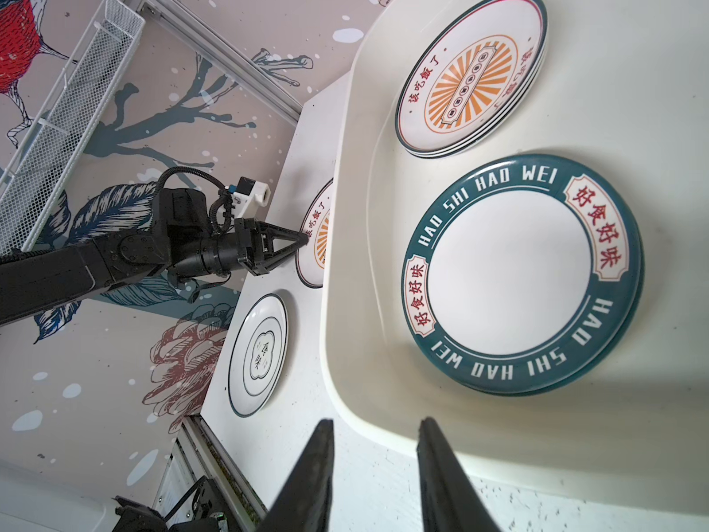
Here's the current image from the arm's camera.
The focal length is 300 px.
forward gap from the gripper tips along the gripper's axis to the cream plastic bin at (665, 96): 17 centimeters
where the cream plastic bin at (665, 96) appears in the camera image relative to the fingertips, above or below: Above
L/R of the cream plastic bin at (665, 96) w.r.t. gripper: Right
